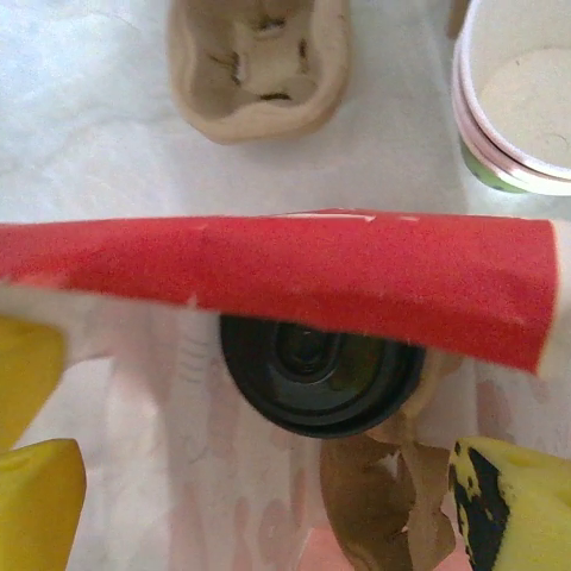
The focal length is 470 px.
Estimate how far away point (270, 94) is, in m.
0.304
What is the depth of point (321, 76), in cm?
25.6
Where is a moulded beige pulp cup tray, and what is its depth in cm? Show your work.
Pixel: (257, 58)
Opposite edges: (169, 71), (349, 71)
Size in the image = 349 - 169 = 180 px
Physical size ≈ 10.8 cm
Distance from the camera = focal length · physical size / size in the image = 470 · 10.8 / 180 = 28.2 cm
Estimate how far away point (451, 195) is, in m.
0.291
